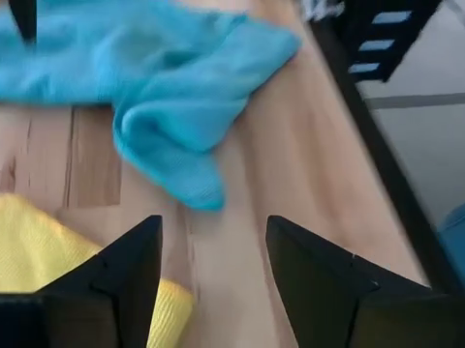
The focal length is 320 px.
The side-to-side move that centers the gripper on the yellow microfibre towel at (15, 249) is 11.9cm to the left.
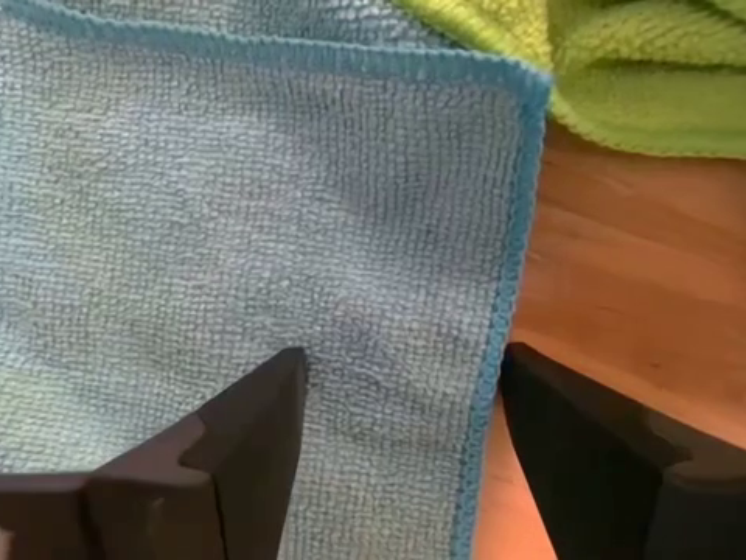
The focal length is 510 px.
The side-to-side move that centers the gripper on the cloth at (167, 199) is 5.1cm to the left.
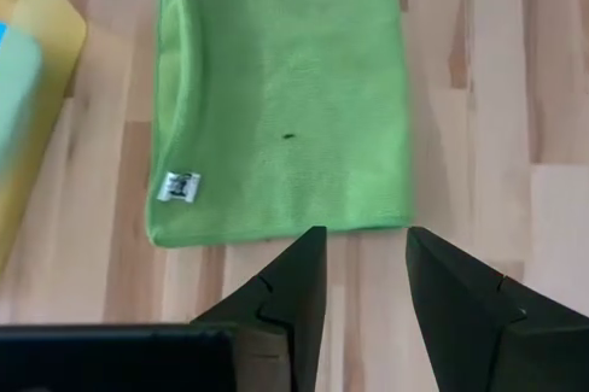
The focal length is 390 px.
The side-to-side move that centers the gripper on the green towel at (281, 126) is 5.3cm to the left.
